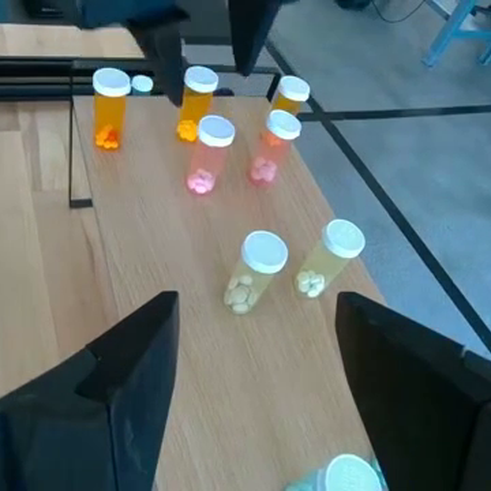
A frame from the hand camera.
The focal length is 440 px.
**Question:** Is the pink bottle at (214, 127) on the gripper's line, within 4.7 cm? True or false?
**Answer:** True

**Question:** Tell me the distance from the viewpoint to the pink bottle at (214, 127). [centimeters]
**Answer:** 31.6 cm

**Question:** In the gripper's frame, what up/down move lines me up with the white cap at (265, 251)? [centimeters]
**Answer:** 4.0 cm down

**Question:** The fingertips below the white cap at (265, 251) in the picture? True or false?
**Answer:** True

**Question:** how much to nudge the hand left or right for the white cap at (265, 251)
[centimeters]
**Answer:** 2.1 cm to the right

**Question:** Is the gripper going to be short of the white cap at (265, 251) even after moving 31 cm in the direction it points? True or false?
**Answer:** False

